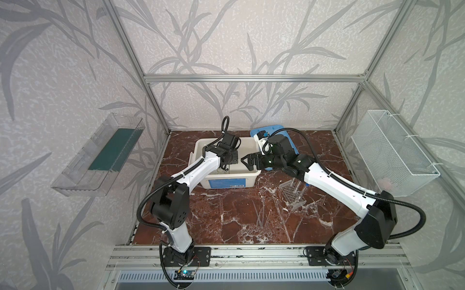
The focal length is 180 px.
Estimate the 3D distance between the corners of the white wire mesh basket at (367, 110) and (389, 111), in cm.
9.6
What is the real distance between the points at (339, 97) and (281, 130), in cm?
63.9
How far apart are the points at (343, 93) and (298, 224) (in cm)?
80.5
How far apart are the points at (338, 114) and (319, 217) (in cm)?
69.7
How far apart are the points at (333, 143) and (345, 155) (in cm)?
11.0
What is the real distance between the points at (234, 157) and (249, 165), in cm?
16.3
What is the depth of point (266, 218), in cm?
86.0
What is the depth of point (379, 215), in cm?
41.4
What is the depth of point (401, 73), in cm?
77.9
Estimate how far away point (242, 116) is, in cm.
120.2
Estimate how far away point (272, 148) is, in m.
0.62
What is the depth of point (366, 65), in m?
0.94
